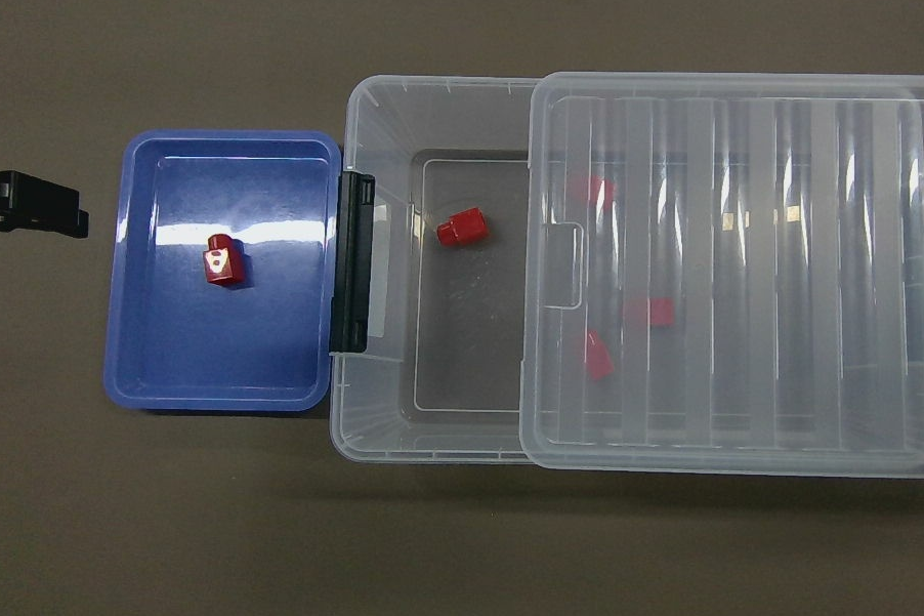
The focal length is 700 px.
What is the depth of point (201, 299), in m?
0.849
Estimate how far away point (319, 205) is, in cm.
85.9
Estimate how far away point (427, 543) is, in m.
0.820
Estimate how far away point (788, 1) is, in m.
0.897
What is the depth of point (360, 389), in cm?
84.4
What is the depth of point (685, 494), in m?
0.831
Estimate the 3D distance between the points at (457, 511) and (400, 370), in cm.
18.0
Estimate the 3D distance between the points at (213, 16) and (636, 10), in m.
0.539
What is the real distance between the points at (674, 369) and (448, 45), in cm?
51.0
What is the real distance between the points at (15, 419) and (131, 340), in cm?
16.9
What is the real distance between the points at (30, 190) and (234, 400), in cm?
39.7
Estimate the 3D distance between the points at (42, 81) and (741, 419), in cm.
93.9
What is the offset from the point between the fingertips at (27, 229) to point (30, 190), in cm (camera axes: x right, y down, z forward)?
6.8, -2.0, -8.6
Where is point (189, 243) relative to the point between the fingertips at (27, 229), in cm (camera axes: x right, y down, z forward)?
-2.7, -0.5, 29.2
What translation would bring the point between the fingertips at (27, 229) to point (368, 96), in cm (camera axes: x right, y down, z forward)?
23.3, -14.3, 14.3
